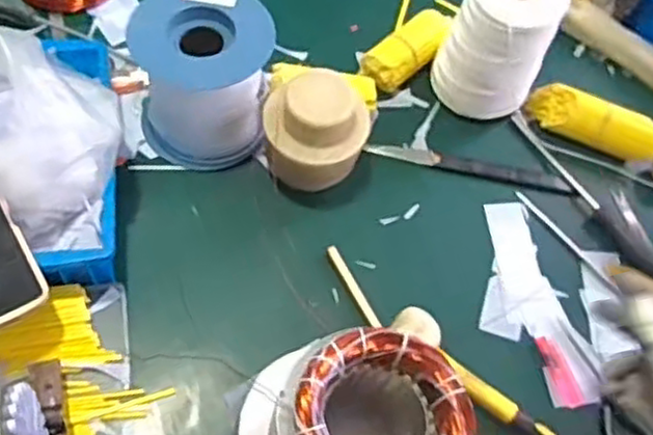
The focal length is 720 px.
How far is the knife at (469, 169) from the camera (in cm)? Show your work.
Edge pixels: (365, 147), (569, 188)
True size parallel to the image plane ≈ 24.6 cm
Apparent size = √((569 − 365)² + (188 − 147)²) = 208 px
Depth = focal length × true size / apparent size = 720 × 24.6 / 208 = 85.2 cm
